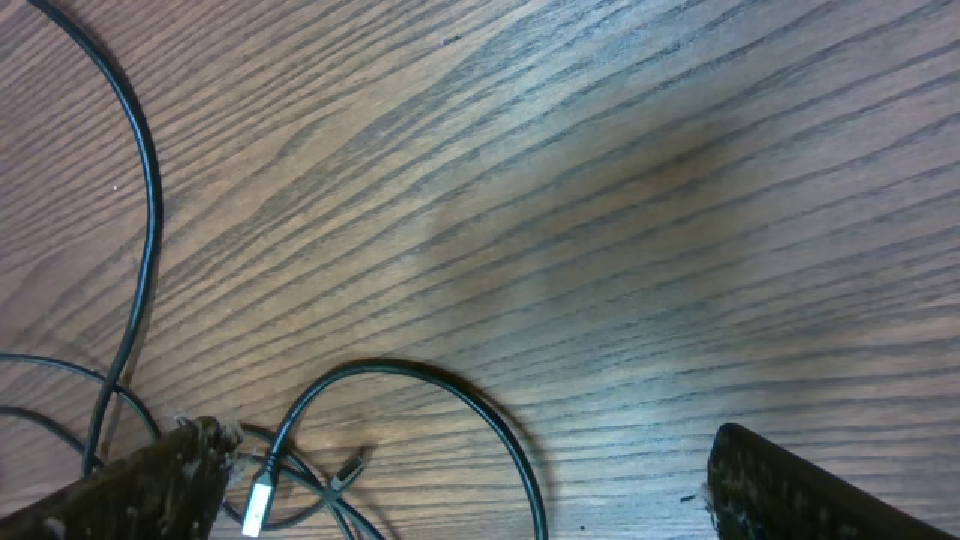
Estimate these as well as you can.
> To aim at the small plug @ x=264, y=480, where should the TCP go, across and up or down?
left: 0.096 m; down: 0.108 m
